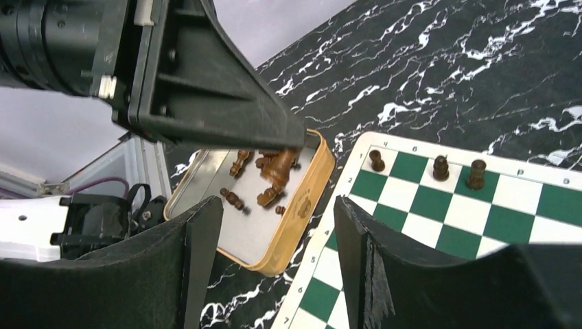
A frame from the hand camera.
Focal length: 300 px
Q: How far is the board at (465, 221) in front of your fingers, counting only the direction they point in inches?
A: About 3 in, forward only.
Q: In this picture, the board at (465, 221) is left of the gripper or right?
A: Pretty sure it's right.
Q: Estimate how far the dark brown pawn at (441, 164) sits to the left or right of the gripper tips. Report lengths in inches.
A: Something like 7 in right.
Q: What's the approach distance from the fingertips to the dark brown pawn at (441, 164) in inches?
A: Estimated 5 in.
